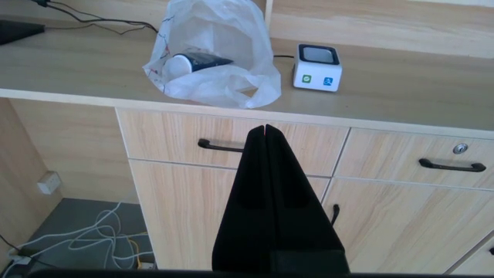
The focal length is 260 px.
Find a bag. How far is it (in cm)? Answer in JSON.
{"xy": [217, 27], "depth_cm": 64.9}
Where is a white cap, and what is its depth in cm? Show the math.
Position in the image: (177, 68)
Endpoints: (163, 71), (189, 61)
Apparent size = √((189 - 163)² + (71 - 61)²) = 28 px
Real size ≈ 5.7 cm
Distance from the camera = focal length · real size / apparent size = 260 · 5.7 / 28 = 52.9 cm
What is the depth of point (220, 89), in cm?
43.5
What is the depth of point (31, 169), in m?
1.18
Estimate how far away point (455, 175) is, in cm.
55.5
